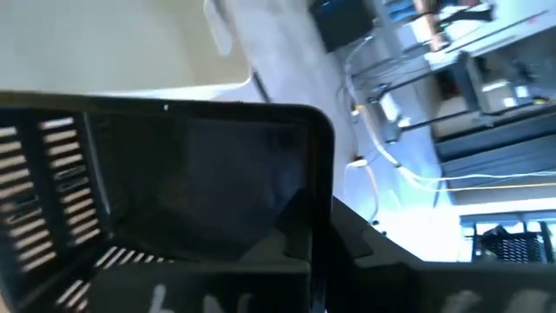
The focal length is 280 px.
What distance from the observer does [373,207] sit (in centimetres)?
234.8

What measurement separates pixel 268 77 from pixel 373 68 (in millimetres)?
1410

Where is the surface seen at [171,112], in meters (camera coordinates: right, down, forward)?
(-0.033, -0.014, 0.090)

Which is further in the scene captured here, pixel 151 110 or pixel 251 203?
pixel 251 203

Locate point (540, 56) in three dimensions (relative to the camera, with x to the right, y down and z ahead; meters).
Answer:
(2.109, -0.784, 2.194)

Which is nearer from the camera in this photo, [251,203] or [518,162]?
[251,203]

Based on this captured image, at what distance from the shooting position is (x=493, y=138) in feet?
11.585

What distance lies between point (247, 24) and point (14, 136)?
1761 millimetres

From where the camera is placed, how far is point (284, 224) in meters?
0.073

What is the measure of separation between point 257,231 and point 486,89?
3.045 metres

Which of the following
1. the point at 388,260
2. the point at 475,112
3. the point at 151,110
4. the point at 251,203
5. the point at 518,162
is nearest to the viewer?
the point at 388,260

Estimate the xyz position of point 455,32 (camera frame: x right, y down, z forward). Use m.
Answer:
(1.674, -1.138, 2.553)

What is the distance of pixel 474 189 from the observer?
11.895ft

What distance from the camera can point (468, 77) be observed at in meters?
2.456

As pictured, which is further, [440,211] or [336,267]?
[440,211]

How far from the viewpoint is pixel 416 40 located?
8.549ft

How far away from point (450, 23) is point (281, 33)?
1580 millimetres

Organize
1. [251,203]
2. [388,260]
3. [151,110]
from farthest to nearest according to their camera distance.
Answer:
[251,203] > [151,110] > [388,260]

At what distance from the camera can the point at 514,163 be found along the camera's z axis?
11.284 feet

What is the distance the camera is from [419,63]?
271.4 cm

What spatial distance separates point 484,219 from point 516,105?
71.29 inches

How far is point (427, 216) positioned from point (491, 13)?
6.923 feet

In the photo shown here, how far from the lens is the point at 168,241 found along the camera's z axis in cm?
18.6
